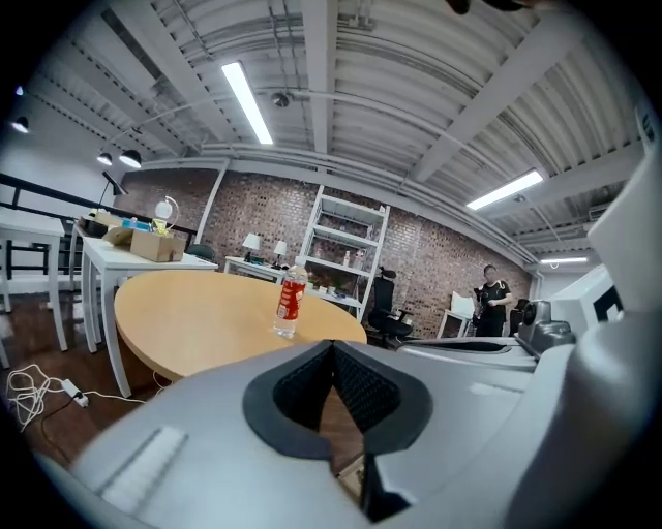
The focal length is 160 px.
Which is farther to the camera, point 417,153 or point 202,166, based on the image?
point 202,166

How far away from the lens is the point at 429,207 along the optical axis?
261.7cm

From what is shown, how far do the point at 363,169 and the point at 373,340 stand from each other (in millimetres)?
2702

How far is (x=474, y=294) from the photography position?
2.606 meters

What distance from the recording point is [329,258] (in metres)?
2.564

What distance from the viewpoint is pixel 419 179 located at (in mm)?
2068

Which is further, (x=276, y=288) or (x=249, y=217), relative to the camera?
(x=249, y=217)

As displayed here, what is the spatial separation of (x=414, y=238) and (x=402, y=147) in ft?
4.997

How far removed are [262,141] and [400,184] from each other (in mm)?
2133

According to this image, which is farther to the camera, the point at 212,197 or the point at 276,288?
the point at 212,197

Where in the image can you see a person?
(493,298)

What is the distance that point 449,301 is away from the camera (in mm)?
2584

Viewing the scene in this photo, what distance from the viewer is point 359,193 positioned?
2.587m

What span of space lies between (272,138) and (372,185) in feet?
5.935

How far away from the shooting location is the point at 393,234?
2.586 m

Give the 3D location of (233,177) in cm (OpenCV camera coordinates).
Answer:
(-193.3, -175.6, 253.0)

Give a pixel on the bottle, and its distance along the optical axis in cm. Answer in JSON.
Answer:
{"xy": [292, 300], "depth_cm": 40.2}

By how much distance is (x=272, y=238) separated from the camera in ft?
8.350

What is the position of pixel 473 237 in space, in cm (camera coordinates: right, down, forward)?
(303.7, -62.1, 263.5)
